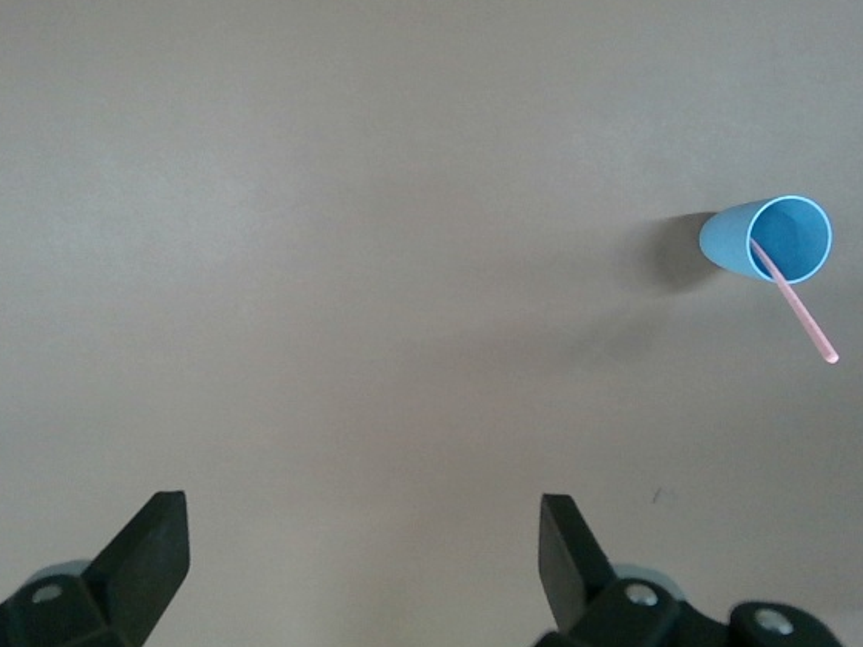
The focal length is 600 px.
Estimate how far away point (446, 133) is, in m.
0.602
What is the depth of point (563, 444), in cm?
64.4
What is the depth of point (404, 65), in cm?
59.3
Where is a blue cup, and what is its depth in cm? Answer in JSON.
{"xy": [791, 227], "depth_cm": 54.4}
